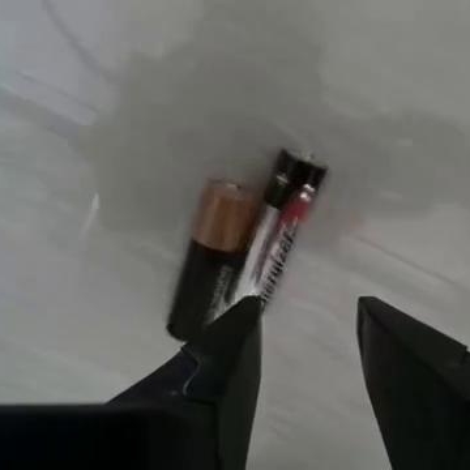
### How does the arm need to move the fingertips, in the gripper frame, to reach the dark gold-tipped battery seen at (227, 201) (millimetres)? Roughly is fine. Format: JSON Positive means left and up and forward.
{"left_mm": 22, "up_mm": 23, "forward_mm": 18}

